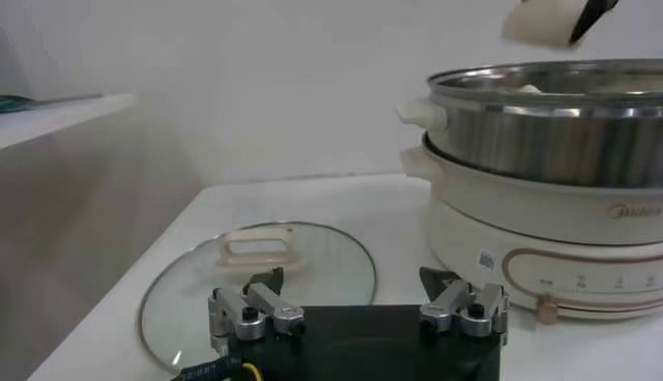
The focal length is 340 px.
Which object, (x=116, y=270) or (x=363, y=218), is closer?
(x=363, y=218)

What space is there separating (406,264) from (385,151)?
1.077 feet

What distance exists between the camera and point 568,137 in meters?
0.262

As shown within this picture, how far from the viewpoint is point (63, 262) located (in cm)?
82.5

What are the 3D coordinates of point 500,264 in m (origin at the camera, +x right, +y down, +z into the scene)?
(0.165, 0.070, 0.337)

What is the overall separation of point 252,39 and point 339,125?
22.9cm

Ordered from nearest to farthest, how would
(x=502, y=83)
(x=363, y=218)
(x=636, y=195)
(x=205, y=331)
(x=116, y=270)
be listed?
(x=636, y=195), (x=205, y=331), (x=502, y=83), (x=363, y=218), (x=116, y=270)

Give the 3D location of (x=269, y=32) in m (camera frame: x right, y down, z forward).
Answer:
(-0.120, -0.296, 0.624)

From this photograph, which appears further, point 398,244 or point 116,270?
point 116,270

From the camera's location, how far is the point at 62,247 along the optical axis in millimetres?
808

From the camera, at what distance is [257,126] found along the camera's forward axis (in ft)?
2.287

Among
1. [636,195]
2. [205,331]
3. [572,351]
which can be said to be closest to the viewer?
[636,195]

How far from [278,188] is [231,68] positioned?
0.248m

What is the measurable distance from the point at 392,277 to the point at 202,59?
0.533 m

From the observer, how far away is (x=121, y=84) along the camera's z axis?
2.179ft

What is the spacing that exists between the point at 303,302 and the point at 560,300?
0.855 ft

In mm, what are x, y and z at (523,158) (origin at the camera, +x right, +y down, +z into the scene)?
(160, -29, 287)

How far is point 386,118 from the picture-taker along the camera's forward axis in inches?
27.05

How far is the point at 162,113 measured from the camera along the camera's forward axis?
0.686 m

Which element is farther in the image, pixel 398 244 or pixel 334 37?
pixel 334 37

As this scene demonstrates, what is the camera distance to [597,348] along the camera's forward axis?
1.008ft

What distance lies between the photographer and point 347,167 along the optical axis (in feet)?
2.400

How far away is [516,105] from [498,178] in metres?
0.065
